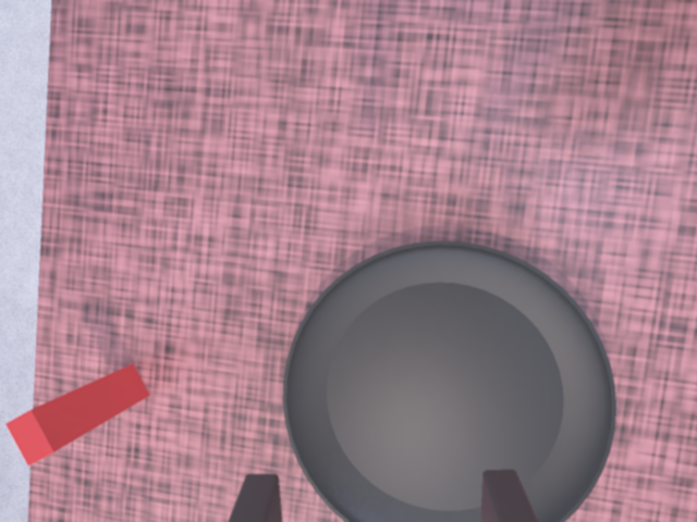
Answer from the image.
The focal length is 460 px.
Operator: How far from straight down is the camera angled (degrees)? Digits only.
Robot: 11
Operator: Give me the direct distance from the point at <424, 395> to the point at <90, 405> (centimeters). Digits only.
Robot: 25.8
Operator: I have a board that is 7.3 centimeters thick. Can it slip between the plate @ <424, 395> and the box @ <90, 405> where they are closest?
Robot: yes
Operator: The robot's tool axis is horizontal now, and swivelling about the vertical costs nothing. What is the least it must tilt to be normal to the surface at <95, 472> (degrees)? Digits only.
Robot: 90
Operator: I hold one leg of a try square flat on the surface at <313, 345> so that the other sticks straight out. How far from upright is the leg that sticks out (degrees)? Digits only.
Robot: 23
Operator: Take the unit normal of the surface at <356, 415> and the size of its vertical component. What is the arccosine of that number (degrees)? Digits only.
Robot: 0
